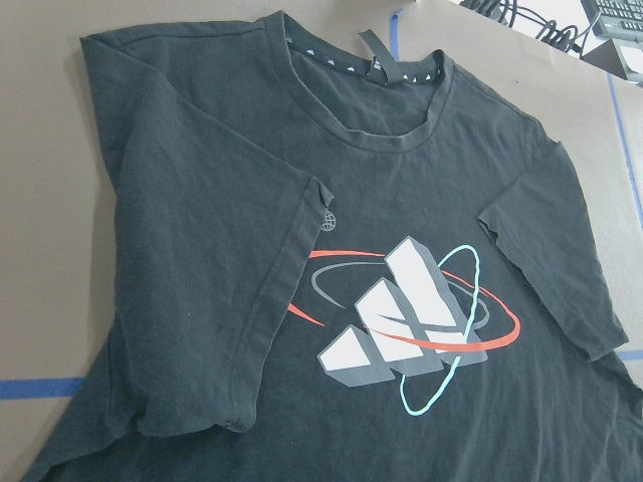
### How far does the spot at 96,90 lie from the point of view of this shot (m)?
0.310 m.

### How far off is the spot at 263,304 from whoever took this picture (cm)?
32.4 cm.

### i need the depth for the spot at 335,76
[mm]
418 mm.

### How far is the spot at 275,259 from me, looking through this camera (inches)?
13.3 in.

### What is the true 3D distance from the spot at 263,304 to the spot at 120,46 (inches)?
8.0 in.

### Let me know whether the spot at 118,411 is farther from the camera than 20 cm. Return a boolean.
True

